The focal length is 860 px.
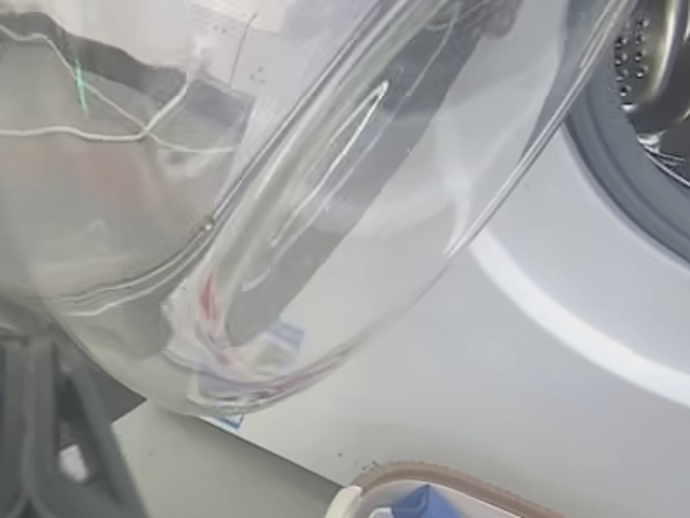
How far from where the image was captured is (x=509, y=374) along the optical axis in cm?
63.9

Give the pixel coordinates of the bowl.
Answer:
(248,35)

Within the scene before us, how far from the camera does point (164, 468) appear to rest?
71.3 centimetres

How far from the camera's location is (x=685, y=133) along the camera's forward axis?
0.951 m

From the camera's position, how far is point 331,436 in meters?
0.708

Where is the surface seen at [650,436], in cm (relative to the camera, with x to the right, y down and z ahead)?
(19.4, 11.9, 64.0)

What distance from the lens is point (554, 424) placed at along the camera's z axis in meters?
0.651

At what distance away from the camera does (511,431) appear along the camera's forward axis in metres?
0.664

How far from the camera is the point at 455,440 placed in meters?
0.680

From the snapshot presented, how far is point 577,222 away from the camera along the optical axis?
1.952 feet

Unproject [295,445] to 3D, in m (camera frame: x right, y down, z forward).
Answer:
(-0.040, 0.155, 0.724)
